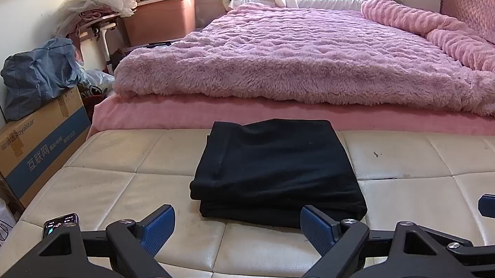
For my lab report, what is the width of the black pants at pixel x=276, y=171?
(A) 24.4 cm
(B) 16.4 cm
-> A
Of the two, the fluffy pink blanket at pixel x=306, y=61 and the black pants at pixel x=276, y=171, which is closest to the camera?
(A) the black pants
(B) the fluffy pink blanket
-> A
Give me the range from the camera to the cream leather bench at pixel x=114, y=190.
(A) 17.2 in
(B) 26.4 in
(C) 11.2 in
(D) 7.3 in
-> A
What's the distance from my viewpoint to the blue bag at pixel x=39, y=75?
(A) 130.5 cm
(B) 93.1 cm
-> B
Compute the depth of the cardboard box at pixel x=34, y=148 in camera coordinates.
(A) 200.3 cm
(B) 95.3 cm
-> B
